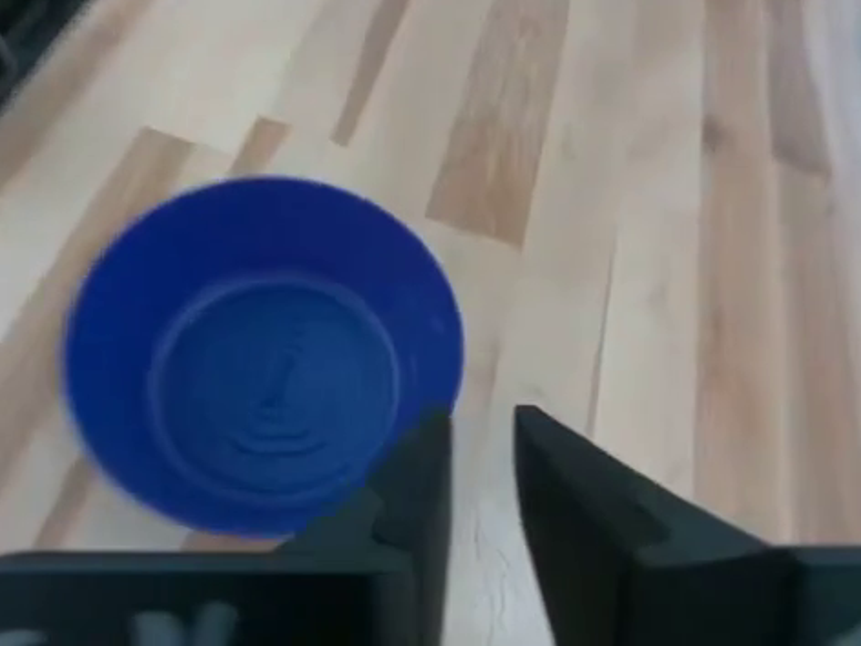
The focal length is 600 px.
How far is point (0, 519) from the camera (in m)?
0.185
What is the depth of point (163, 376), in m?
0.212
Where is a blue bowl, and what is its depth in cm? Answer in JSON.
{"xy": [263, 354], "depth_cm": 22.4}
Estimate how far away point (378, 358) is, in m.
0.232
